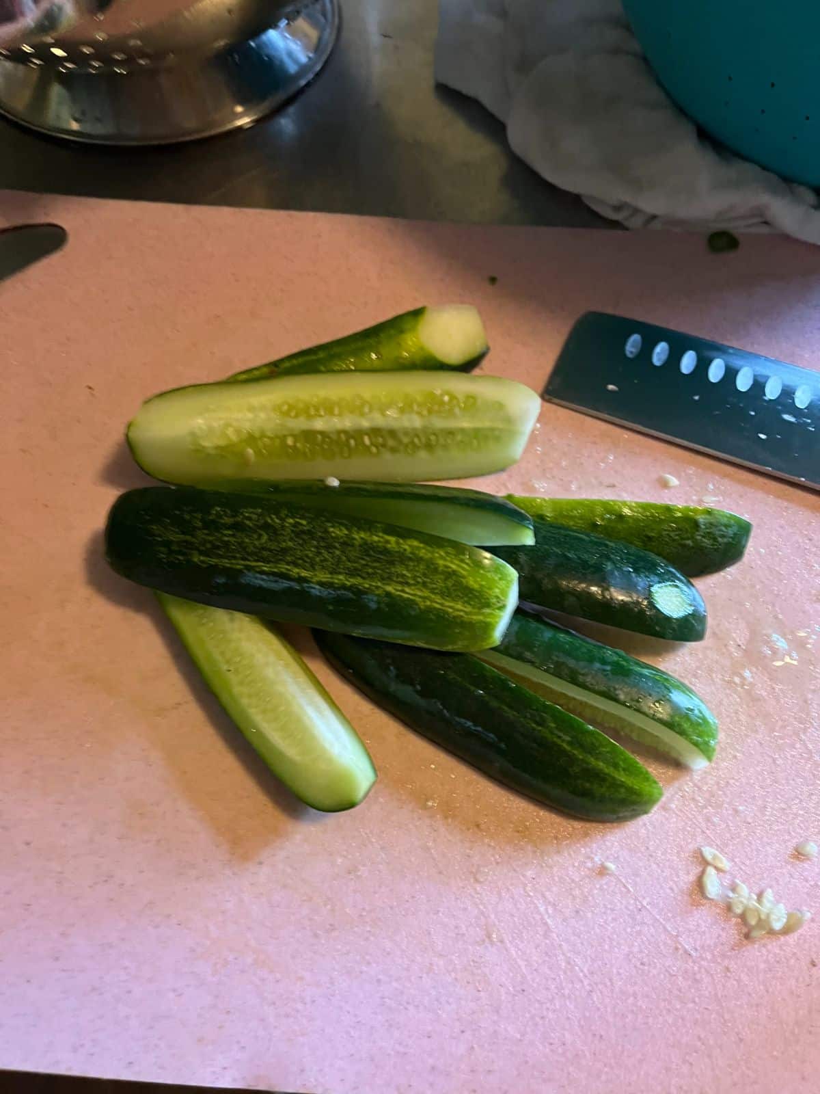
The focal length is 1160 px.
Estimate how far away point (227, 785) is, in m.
0.415
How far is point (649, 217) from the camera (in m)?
0.539
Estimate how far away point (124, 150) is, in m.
0.574
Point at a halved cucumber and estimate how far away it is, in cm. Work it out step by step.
Pixel: (309, 566)
Edges: (109, 526), (513, 608)
Apparent span = sqrt((513 - 109)^2 + (608 - 526)^2) = 412 px
Actual span: about 14.2 cm
Distance from the camera = focal length * actual span / apparent span = 1160 * 14.2 / 412 = 40.0 cm
